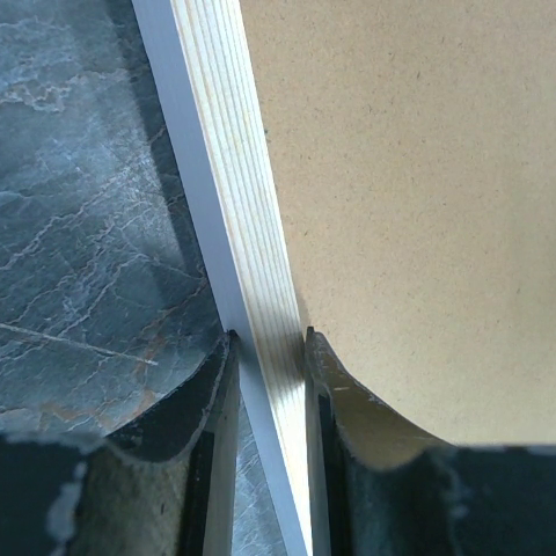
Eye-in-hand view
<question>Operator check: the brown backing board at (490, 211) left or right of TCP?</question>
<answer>Right.</answer>
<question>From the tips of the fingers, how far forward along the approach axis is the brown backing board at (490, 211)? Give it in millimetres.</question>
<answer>64 millimetres.</answer>
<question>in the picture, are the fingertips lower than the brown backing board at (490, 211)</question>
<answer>Yes.</answer>
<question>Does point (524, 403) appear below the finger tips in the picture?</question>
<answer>Yes.</answer>
